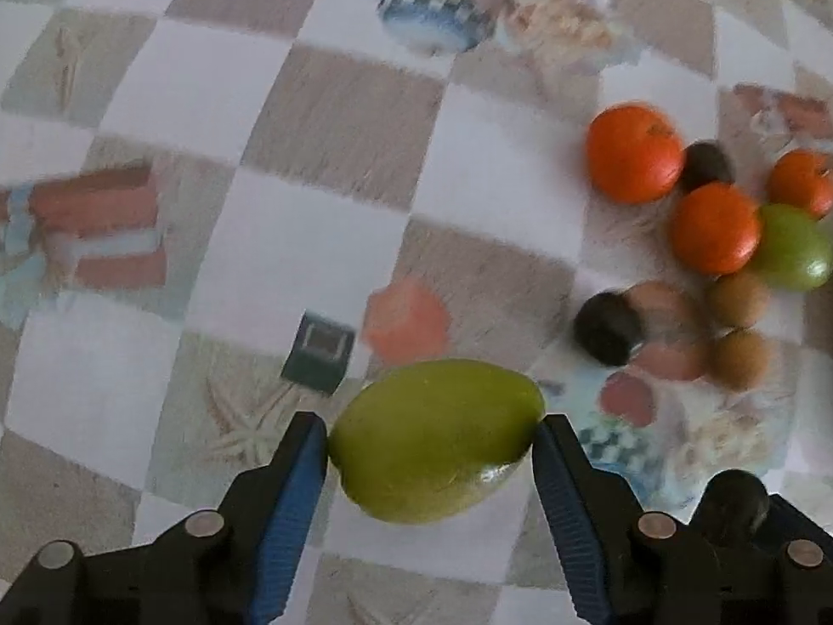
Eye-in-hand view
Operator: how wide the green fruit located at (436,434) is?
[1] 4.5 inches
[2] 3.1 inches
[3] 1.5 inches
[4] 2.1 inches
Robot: 3
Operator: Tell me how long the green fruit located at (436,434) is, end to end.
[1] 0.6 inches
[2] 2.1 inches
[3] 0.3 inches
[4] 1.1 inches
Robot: 2
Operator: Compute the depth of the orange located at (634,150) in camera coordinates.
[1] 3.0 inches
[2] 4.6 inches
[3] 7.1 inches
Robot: 3
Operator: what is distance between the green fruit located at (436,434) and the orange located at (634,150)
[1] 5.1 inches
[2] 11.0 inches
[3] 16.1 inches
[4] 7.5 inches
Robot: 1
